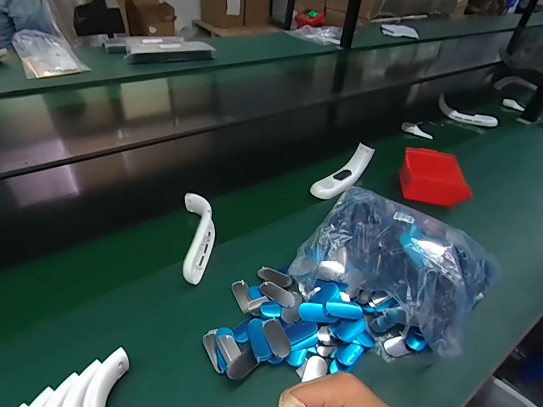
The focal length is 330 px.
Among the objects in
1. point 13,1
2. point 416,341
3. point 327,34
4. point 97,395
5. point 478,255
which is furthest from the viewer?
point 13,1

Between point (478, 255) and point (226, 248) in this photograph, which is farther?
point (226, 248)

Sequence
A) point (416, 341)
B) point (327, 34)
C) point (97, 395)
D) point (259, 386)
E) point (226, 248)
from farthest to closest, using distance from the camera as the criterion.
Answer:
point (327, 34) > point (226, 248) > point (416, 341) > point (259, 386) > point (97, 395)

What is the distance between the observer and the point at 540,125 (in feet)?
3.455

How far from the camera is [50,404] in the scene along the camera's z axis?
0.341 m

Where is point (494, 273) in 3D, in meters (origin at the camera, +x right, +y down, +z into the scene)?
(0.363, 0.114, 0.542)

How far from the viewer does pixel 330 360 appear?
43.7 cm

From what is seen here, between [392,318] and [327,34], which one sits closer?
[392,318]

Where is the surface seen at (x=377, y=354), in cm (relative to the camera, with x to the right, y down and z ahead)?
(14.3, 20.4, 44.9)

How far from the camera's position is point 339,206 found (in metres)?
0.620

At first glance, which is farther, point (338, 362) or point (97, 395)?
point (338, 362)

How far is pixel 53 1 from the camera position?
202.2 centimetres

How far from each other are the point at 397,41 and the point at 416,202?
1.485 metres

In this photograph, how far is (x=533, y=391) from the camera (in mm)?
1080

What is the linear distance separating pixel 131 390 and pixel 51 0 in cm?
245.9

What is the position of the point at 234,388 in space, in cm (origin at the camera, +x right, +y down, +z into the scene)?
(-4.7, 23.2, 41.7)

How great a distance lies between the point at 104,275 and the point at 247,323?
0.388 metres

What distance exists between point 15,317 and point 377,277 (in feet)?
2.032

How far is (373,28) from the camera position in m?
1.871

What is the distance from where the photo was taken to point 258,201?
752mm

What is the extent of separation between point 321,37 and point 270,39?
37.7 centimetres

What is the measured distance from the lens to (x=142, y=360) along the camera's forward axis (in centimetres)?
42.0

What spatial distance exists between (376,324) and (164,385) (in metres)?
0.297
